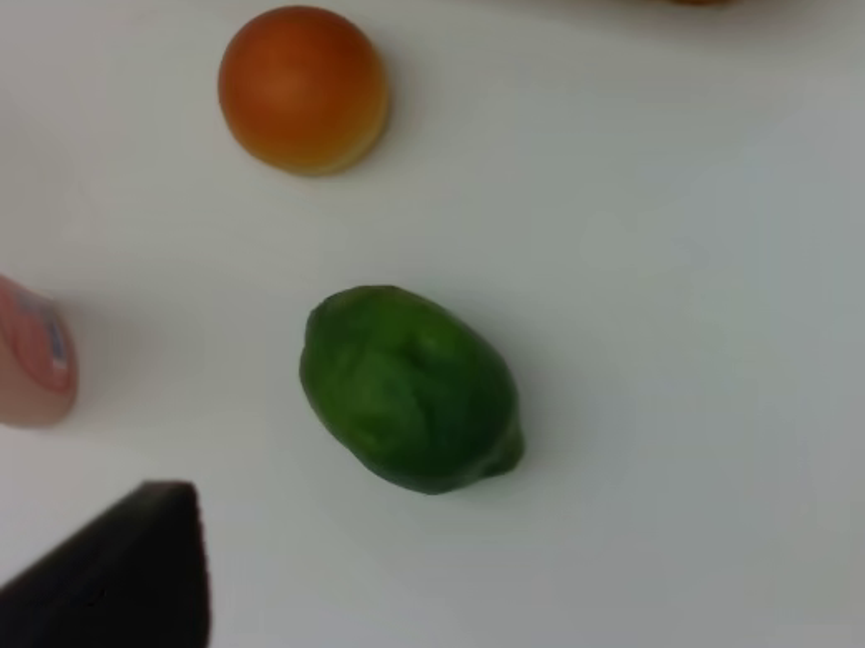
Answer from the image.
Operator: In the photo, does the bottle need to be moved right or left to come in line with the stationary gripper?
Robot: right
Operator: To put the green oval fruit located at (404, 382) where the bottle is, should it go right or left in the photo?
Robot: left
